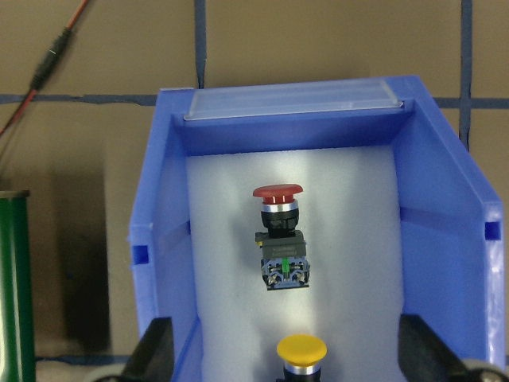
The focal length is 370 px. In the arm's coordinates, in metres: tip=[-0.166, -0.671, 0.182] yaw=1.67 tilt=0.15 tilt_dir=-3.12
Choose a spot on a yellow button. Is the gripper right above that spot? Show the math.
Yellow button: pixel (303, 350)
Going straight down, the gripper lands at: (271, 273)
Error right in the image ≈ 0.025 m
Error up in the image ≈ -0.064 m
Image right, in the arm's axes = (cos(yaw), sin(yaw)) = (cos(1.67), sin(1.67)) = (-0.099, 0.995)
Image up, in the arm's axes = (-sin(yaw), cos(yaw)) = (-0.995, -0.099)
Move = error right · image right + error up · image up = 0.025 · (-0.099, 0.995) + (-0.064) · (-0.995, -0.099) = (0.061, 0.031) m
New position = tip + move = (-0.166, -0.671) + (0.061, 0.031) = (-0.105, -0.640) m
Length of the move = √(0.061² + 0.031²) = 0.068 m
Lined up (within 0.02 m)? 0.068 ≥ 0.02, so no
